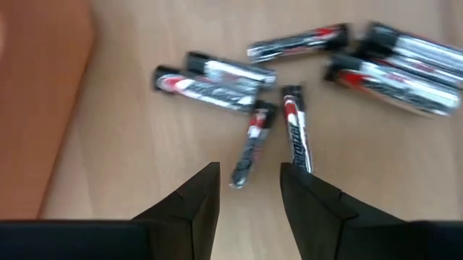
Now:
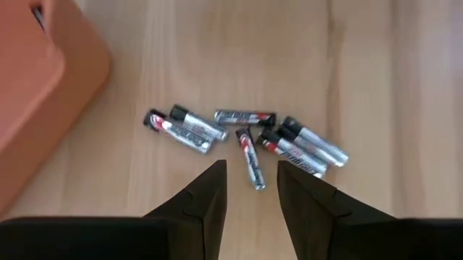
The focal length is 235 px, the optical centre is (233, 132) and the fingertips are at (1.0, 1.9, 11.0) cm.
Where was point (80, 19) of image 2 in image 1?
out of view
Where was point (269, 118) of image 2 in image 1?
[338, 34]
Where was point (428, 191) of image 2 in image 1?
out of view
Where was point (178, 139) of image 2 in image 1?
[202, 100]
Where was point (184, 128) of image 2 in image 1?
[209, 82]
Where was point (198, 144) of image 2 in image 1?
[233, 101]
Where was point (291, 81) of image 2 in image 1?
out of view
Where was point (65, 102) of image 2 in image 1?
[38, 78]
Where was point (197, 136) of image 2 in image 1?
[230, 91]
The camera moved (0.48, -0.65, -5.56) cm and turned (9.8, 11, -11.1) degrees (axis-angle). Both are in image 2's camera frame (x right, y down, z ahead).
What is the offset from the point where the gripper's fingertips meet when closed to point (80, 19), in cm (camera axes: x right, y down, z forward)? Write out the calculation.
Same point in image 1: out of view, so can't triangulate
Estimated depth: about 12.9 cm
Right of the camera = (x - centre x) * depth / focal length = (80 - 233) * 12.9 / 235 = -8.4 cm
Down from the camera = (y - centre y) * depth / focal length = (19 - 132) * 12.9 / 235 = -6.2 cm
Offset = (right, down, depth) - fingertips = (-8.4, -6.2, 12.9) - (1.0, 1.9, 11.0) = (-9.4, -8.1, 1.9) cm
Is that point where the fingertips would close? no
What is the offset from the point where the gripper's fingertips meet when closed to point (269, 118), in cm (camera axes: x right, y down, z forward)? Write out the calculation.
Same point in image 1: (338, 34)
Lens distortion: small
With the camera's turn undone = (338, 34) rotated by (-9.8, -11, 11.1) degrees = (295, 98)
Disparity in x = 295 - 269 = 26 px
Pixels from centre = 295 - 233 = 62 px
Depth = (focal length * move right - pixels from centre * move ahead) / disparity = (235 * 0.48 - 62 * (-5.56)) / 26 = (112.8 - (-344.72)) / 26 = 457.52 / 26 = 17.6 cm
Right of the camera = (x - centre x) * depth / focal length = (269 - 233) * 17.6 / 235 = 2.7 cm
Down from the camera = (y - centre y) * depth / focal length = (118 - 132) * 17.6 / 235 = -1.0 cm
Offset = (right, down, depth) - fingertips = (2.7, -1.0, 17.6) - (1.0, 1.9, 11.0) = (1.7, -2.9, 6.6) cm
Is that point where the fingertips would close? no
